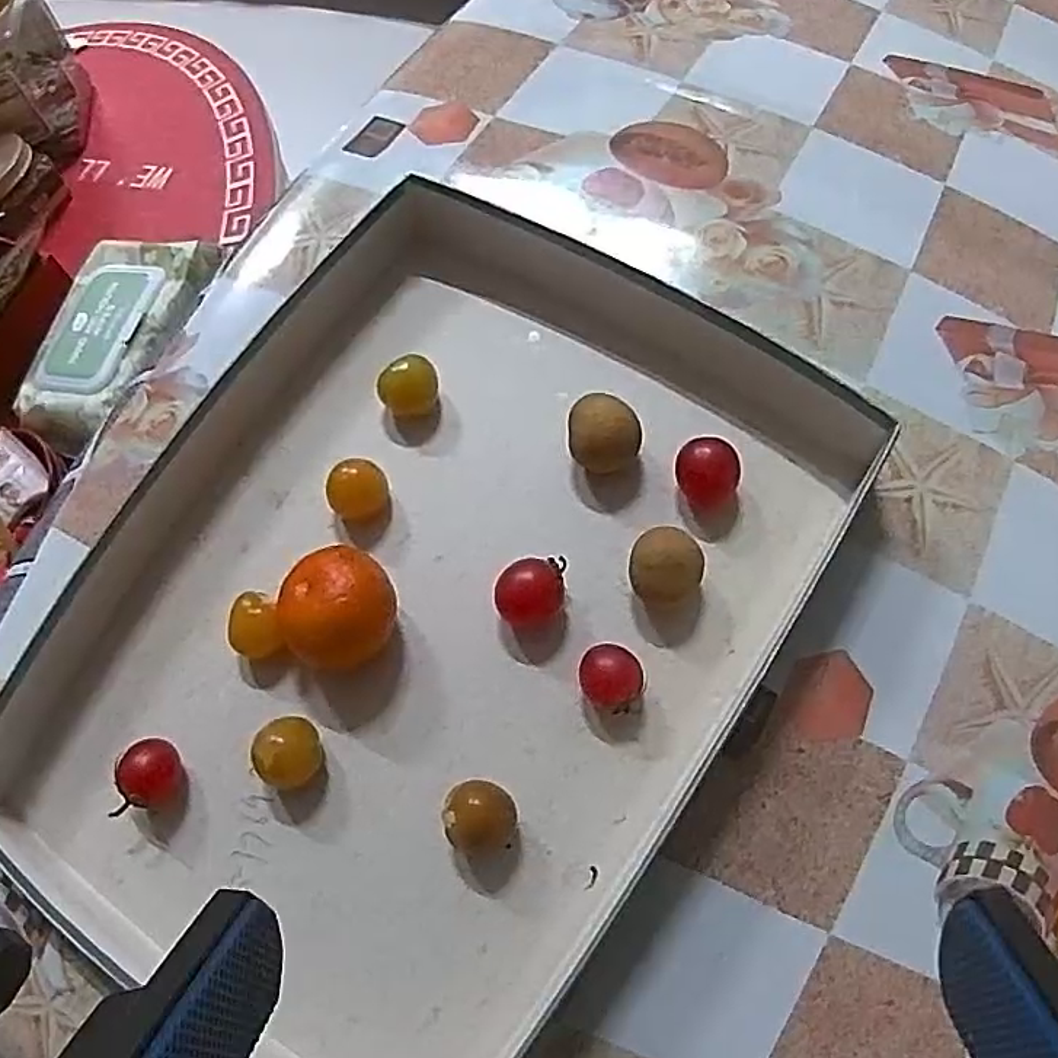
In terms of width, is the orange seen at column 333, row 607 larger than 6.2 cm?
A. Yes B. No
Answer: B
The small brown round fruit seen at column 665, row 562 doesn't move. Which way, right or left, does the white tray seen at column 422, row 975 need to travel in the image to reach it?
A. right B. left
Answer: A
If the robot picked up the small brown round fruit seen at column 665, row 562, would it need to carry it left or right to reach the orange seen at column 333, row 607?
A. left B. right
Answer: A
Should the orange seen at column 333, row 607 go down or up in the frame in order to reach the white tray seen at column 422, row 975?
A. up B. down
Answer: B
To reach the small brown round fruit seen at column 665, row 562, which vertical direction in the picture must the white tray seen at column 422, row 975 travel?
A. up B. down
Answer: A
